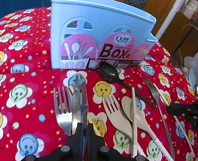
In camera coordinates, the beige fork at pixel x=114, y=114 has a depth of 0.15 metres.
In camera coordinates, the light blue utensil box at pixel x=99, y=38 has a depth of 0.15 metres.
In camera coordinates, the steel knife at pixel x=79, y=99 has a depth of 0.14 metres.
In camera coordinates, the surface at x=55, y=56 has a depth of 0.16 metres.
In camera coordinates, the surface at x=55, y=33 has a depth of 0.13 metres.
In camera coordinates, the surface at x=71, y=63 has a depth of 0.17 metres.
